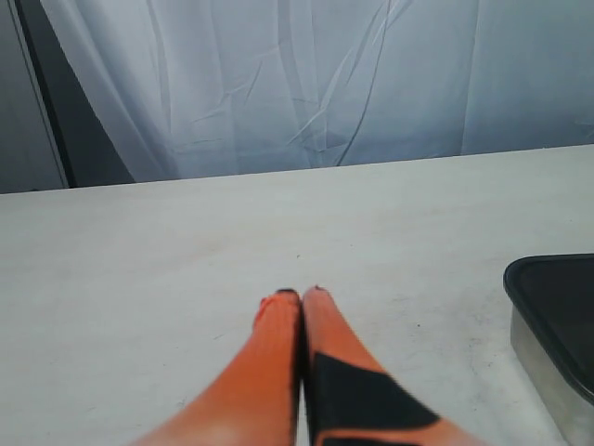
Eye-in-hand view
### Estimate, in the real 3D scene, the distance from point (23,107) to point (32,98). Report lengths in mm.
23 mm

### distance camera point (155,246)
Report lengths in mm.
528 mm

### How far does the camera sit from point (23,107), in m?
0.774 m

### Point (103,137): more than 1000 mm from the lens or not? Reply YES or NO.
NO

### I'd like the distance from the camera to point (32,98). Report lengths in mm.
769 mm

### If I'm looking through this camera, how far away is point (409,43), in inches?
28.6 in

